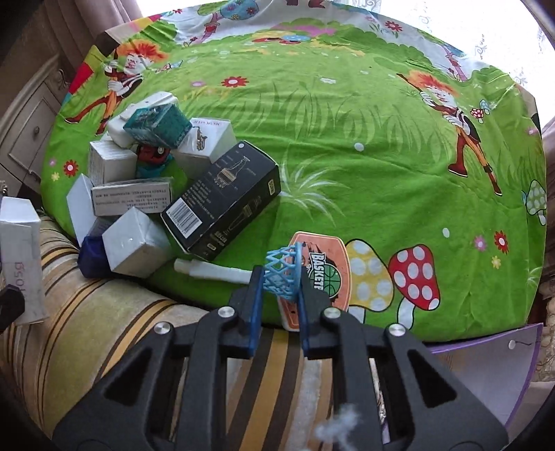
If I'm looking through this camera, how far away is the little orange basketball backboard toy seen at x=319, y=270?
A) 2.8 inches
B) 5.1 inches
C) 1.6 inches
B) 5.1 inches
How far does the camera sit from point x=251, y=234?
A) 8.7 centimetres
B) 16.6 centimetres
B) 16.6 centimetres
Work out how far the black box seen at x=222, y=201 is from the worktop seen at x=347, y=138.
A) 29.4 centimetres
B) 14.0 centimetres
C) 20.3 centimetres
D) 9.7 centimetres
B) 14.0 centimetres
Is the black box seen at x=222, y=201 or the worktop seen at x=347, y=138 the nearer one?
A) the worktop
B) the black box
B) the black box
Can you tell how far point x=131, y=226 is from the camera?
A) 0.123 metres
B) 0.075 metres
A) 0.123 metres
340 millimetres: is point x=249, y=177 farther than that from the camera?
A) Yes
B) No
B) No
